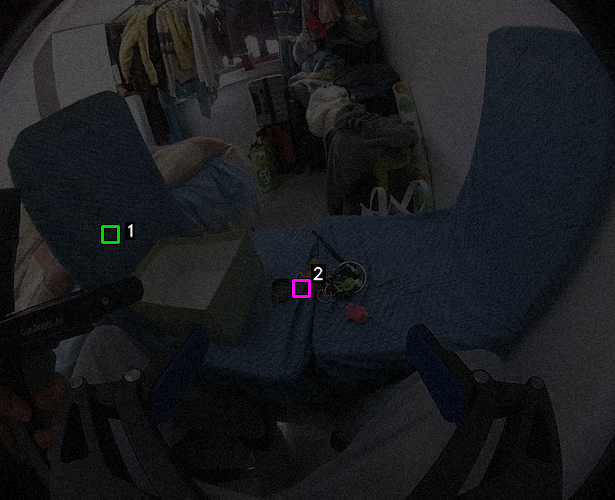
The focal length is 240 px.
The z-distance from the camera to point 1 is 35.5 centimetres.
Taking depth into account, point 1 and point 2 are 40.6 centimetres apart.
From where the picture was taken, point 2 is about 42.8 centimetres away.
